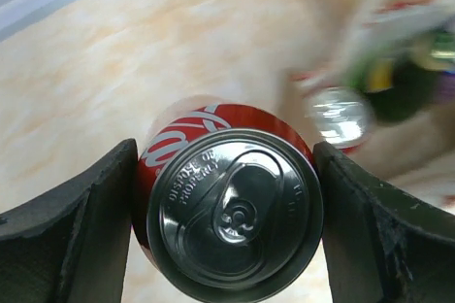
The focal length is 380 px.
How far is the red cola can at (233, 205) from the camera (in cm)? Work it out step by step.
Physical span ≈ 6.0 cm
Opposite edges: (133, 192), (322, 217)
Apparent span = √((322 - 133)² + (217 - 192)²) = 191 px
Distance from the camera = focal length × physical span / apparent span = 380 × 6.0 / 191 = 11.9 cm
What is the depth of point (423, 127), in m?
0.426
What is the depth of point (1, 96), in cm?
50.4
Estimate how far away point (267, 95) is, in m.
0.459
